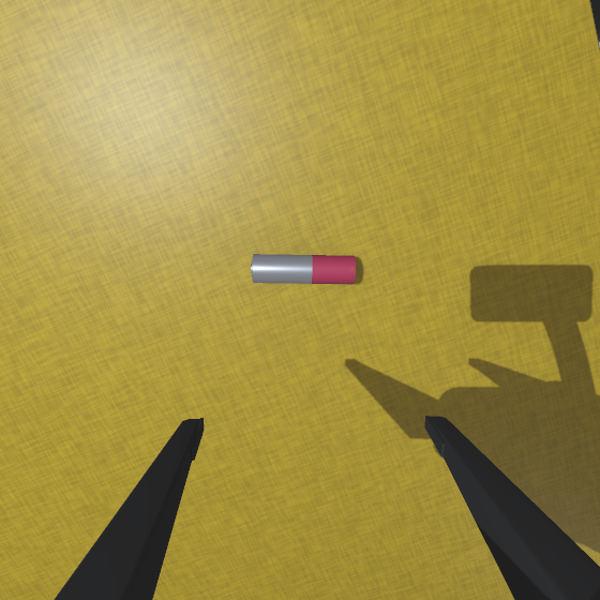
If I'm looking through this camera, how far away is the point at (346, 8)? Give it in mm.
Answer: It's roughly 259 mm from the lens.
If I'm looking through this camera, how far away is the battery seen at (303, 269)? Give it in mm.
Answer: It's roughly 279 mm from the lens.
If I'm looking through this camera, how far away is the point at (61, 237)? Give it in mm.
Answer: It's roughly 290 mm from the lens.
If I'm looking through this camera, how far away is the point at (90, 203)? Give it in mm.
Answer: It's roughly 285 mm from the lens.
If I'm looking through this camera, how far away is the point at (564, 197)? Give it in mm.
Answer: It's roughly 288 mm from the lens.
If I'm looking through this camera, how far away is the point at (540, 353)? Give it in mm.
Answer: It's roughly 315 mm from the lens.
